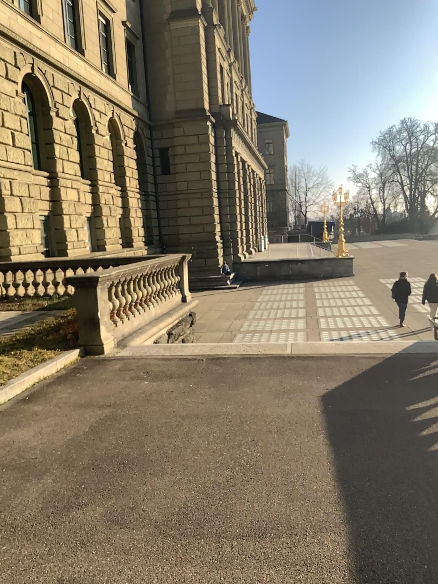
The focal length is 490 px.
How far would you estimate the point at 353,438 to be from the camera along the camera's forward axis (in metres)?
3.50

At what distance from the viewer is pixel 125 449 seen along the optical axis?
138 inches

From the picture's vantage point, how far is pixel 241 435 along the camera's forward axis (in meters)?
3.65

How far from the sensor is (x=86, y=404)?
4441mm

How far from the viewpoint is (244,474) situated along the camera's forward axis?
307 cm

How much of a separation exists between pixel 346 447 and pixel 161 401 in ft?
5.80

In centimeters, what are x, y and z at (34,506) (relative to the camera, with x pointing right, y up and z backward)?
(-106, -128, -281)

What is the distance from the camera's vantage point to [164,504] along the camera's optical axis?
9.12 ft

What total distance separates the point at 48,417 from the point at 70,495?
1.37 m

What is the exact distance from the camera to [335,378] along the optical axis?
4.86 meters

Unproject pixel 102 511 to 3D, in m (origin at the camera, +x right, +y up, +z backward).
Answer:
(-0.65, -1.27, -2.74)

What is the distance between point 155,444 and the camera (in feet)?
11.7

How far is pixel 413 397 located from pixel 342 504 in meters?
1.85

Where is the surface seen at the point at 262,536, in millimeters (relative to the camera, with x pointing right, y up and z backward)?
(224, -1264, -2453)

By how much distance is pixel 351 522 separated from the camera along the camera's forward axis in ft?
8.29
